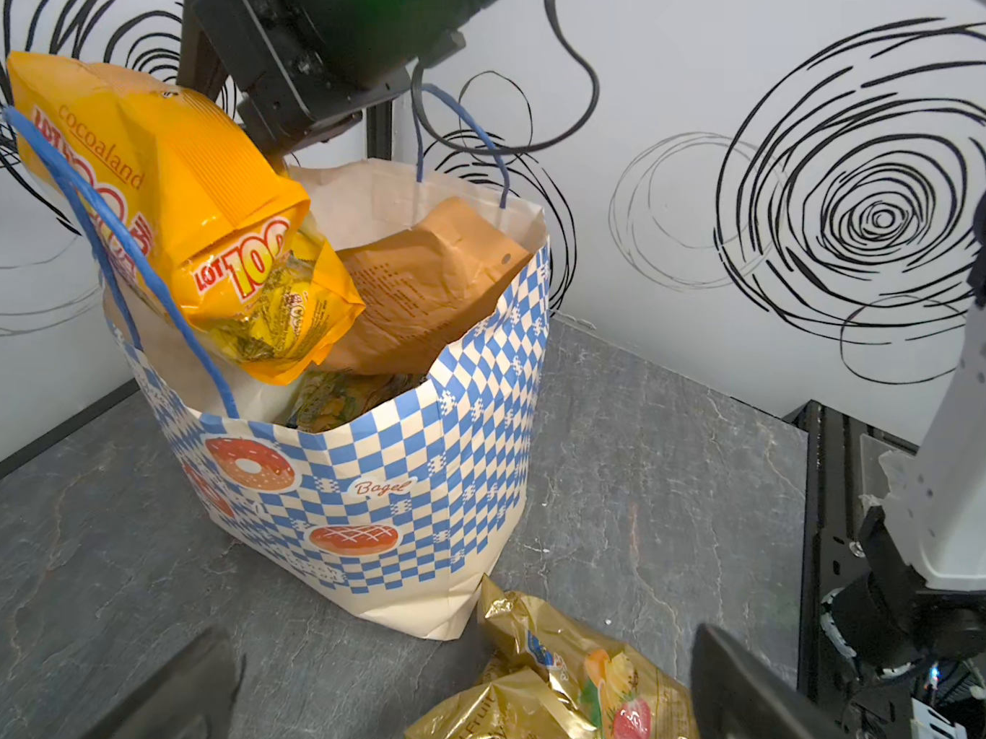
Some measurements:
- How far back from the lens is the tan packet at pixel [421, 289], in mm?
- 308mm
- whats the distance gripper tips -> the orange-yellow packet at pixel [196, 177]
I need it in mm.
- 173mm
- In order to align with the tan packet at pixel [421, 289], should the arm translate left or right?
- Left
